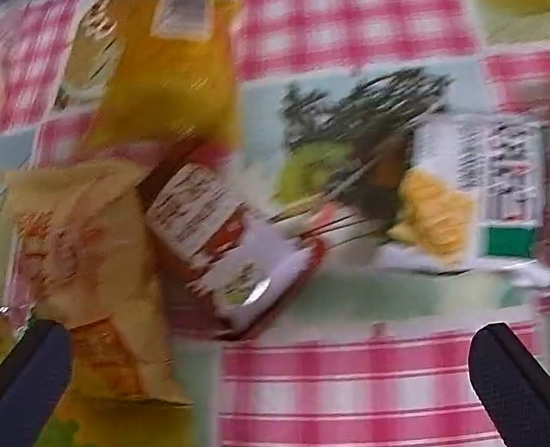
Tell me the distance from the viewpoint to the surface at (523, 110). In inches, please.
Approx. 7.4 in.
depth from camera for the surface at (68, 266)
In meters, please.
Approx. 0.151 m.
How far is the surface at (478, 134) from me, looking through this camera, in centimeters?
Approx. 16.5 cm.
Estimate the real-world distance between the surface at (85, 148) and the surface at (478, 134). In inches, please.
Approx. 7.7 in.
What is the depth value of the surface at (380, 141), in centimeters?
Approx. 20.2 cm.
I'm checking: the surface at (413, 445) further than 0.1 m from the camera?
Yes.
